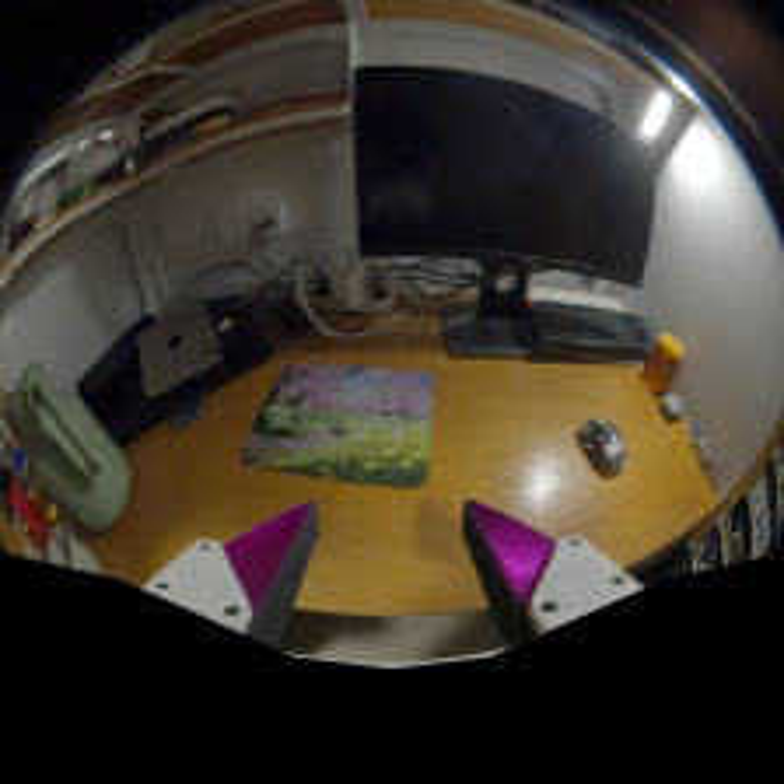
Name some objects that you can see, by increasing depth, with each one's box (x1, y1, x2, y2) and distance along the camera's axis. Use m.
computer mouse: [578, 420, 626, 476]; 0.366 m
floral mouse pad: [242, 364, 434, 486]; 0.440 m
silver laptop: [140, 304, 220, 399]; 0.511 m
black keyboard: [528, 301, 651, 364]; 0.525 m
wall power socket: [217, 210, 248, 245]; 0.580 m
wall power socket: [245, 200, 290, 242]; 0.582 m

